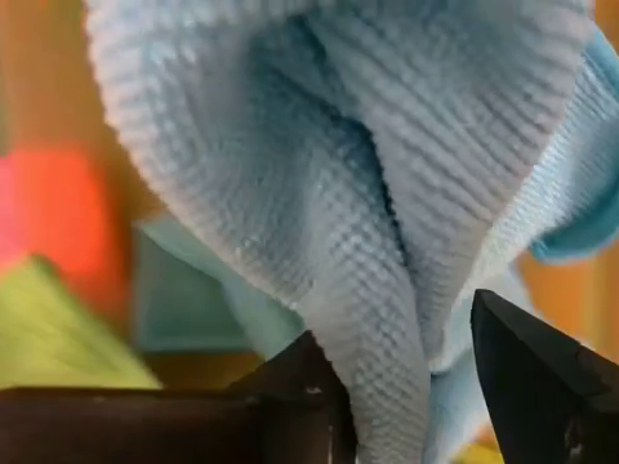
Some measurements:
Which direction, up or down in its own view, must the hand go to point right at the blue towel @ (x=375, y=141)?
up
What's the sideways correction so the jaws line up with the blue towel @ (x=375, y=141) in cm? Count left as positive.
+0.9
